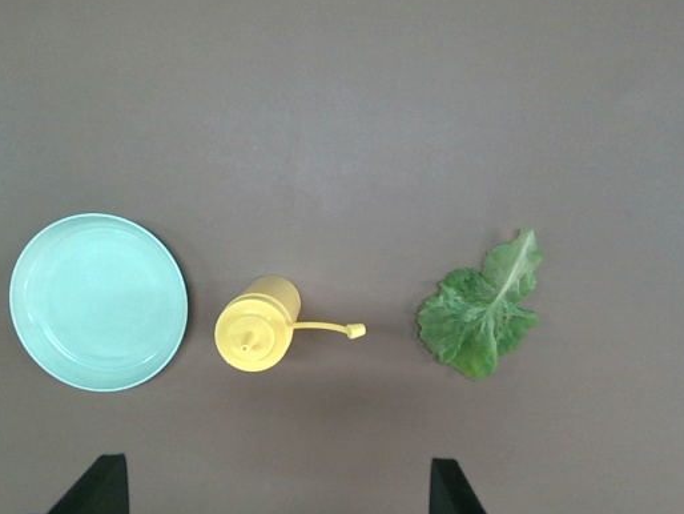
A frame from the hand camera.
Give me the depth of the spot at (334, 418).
Estimated at 591 millimeters.

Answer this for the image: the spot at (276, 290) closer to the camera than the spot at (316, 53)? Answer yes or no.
yes

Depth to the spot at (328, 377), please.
The spot at (328, 377) sits about 587 millimeters away.

